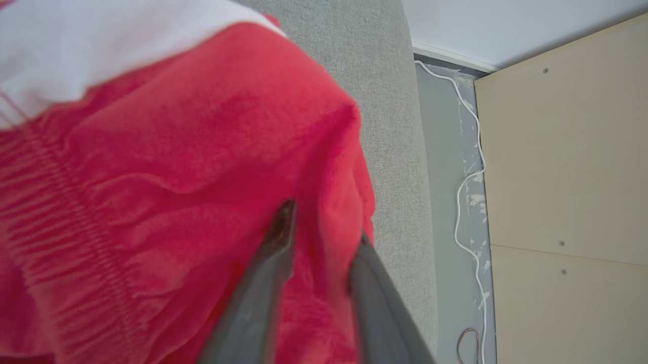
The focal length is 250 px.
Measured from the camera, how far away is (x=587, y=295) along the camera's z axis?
59.9 cm

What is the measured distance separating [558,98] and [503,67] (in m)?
0.19

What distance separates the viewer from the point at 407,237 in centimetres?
24.7

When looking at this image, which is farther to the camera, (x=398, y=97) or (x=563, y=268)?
(x=563, y=268)

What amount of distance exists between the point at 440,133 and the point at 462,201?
0.731ft

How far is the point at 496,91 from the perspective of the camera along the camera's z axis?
2.459ft

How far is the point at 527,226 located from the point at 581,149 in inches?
9.95

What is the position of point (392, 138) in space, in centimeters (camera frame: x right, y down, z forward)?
(7.0, -4.2, 24.5)

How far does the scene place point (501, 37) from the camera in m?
0.56

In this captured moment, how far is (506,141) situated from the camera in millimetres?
738

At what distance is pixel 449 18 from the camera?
0.48 m

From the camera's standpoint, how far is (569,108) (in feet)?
1.97

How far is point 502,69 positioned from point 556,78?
15.0 centimetres

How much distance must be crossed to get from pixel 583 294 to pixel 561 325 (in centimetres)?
12.1

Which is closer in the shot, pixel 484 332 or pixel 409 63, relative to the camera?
pixel 409 63

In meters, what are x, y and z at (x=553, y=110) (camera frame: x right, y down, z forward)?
(0.614, -0.186, 0.631)

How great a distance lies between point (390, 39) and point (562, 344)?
3.096 feet

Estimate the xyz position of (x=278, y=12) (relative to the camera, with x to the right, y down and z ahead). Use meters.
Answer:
(-0.036, -0.139, 0.201)

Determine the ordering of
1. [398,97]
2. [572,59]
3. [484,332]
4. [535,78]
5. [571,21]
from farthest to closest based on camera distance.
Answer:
[484,332] → [535,78] → [572,59] → [571,21] → [398,97]

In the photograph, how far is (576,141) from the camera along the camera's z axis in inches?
23.36

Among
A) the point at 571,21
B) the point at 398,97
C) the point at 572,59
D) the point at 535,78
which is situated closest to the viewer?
the point at 398,97

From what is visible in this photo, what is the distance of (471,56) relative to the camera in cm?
64.9

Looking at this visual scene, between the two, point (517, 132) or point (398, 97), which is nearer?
point (398, 97)
